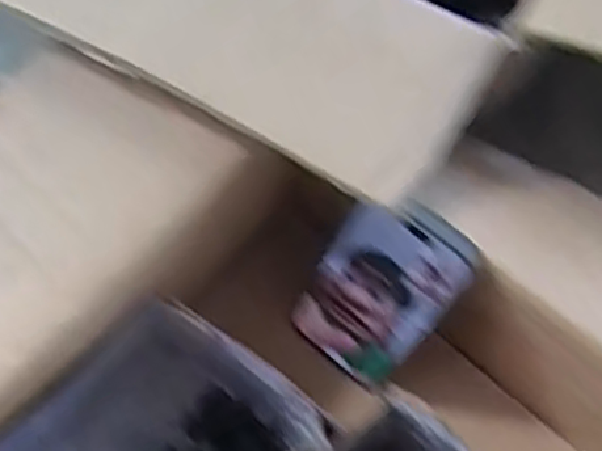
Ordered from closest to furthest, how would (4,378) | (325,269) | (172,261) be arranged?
(4,378), (172,261), (325,269)

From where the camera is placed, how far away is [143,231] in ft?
1.345

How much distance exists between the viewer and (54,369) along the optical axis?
0.400 m

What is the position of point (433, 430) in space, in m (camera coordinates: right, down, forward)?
(0.070, 0.109, 0.423)

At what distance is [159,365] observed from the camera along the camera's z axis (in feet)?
1.655

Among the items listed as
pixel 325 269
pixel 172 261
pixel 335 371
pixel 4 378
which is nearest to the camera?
pixel 4 378

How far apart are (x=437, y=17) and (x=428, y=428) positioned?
227 mm

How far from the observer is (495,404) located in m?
0.528

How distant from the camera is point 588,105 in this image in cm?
55.5

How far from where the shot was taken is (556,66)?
0.536 meters

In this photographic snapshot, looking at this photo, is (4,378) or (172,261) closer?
(4,378)

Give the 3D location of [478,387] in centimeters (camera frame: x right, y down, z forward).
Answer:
(11.7, 10.7, 53.1)

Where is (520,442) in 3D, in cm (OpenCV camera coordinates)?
(14.3, 14.1, 52.3)

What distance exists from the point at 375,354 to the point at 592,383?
0.407 ft

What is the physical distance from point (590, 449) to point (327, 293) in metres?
0.184

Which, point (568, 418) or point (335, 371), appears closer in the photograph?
point (568, 418)

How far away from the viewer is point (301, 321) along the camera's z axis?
0.516 meters

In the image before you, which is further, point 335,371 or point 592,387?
point 335,371

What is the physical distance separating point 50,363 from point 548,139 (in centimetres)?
37.2

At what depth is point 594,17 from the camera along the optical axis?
1.582 ft

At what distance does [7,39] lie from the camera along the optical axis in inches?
18.20

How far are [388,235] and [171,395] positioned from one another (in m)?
0.190

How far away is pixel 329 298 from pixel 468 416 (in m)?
0.137
